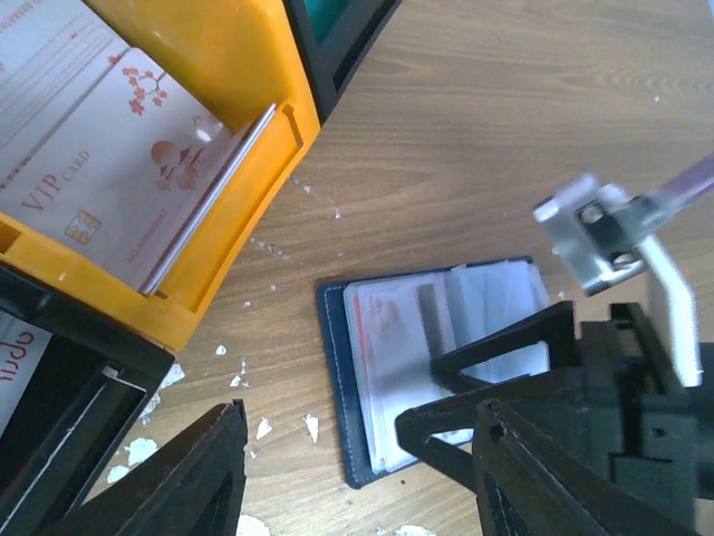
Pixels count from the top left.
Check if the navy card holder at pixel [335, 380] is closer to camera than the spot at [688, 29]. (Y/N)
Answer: Y
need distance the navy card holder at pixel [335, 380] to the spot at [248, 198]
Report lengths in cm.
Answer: 10 cm
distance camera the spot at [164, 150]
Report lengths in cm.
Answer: 19 cm
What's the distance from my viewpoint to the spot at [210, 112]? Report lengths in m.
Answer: 0.21 m
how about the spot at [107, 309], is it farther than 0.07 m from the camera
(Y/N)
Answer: Y
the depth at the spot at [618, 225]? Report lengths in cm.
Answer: 14 cm
